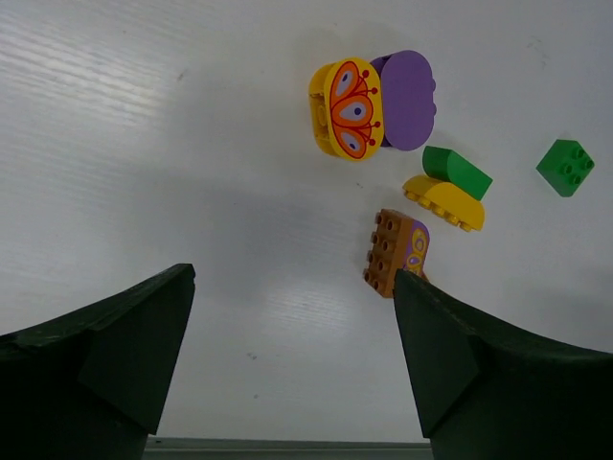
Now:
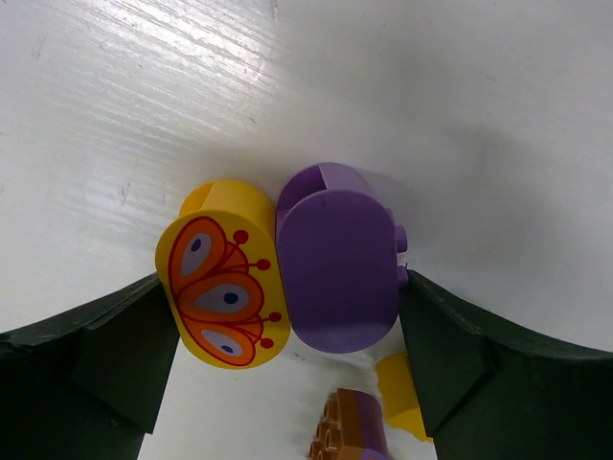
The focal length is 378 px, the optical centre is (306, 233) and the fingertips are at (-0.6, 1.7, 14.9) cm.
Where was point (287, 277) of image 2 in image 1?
[384, 99]
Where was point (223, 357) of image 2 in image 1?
[350, 152]
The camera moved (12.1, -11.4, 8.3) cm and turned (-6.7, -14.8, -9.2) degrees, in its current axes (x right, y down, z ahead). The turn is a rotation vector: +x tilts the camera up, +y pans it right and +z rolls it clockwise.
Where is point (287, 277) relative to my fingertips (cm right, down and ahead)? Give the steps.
Match in image 1: (384, 99)
Lens distortion: small
Corrected for the turn = (384, 99) rotated by (6.7, 14.8, 9.2) degrees = (530, 55)
Parallax in x = 530 - 287 = 243 px
Pixels from centre = 530 - 306 = 224 px
Depth = (focal length * move right - pixels from centre * move ahead) / parallax = (378 * 12.1 - 224 * 8.3) / 243 = (4573.8 - 1859.2) / 243 = 2714.6 / 243 = 11.2 cm
Right of the camera = (x - centre x) * depth / focal length = (287 - 306) * 11.2 / 378 = -0.6 cm
Down from the camera = (y - centre y) * depth / focal length = (277 - 233) * 11.2 / 378 = 1.3 cm
Offset = (right, down, depth) - fingertips = (-0.6, 1.3, 11.2) - (-0.6, 1.7, 14.9) = (0.0, -0.4, -3.7) cm
Between the fingers? no
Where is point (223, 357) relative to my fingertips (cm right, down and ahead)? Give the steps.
Match in image 1: (350, 152)
Lens distortion: small
Corrected for the turn = (350, 152) rotated by (6.7, 14.8, 9.2) degrees = (475, 114)
Parallax in x = 475 - 223 = 252 px
Pixels from centre = 475 - 306 = 169 px
Depth = (focal length * move right - pixels from centre * move ahead) / parallax = (378 * 12.1 - 169 * 8.3) / 252 = (4573.8 - 1402.7) / 252 = 3171.1 / 252 = 12.6 cm
Right of the camera = (x - centre x) * depth / focal length = (223 - 306) * 12.6 / 378 = -2.8 cm
Down from the camera = (y - centre y) * depth / focal length = (357 - 233) * 12.6 / 378 = 4.1 cm
Offset = (right, down, depth) - fingertips = (-2.8, 4.1, 12.6) - (-0.6, 1.7, 14.9) = (-2.2, 2.4, -2.3) cm
Between the fingers? maybe
